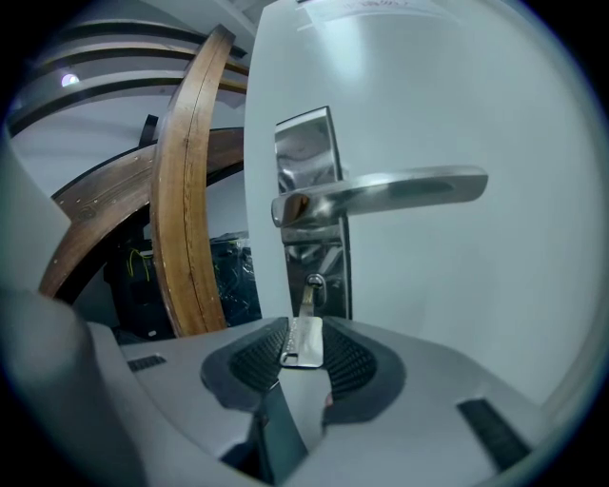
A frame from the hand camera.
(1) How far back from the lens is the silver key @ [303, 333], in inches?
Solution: 3.8 inches from the camera.
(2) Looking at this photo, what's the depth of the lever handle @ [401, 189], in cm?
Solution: Close to 5.8 centimeters.
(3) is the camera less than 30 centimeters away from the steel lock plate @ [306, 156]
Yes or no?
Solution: Yes.
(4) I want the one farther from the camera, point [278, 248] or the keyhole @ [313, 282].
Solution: It's point [278, 248].
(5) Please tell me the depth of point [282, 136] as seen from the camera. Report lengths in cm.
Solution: Depth: 14.5 centimeters.
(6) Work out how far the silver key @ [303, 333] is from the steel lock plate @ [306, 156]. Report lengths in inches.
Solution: My estimate is 6.4 inches.
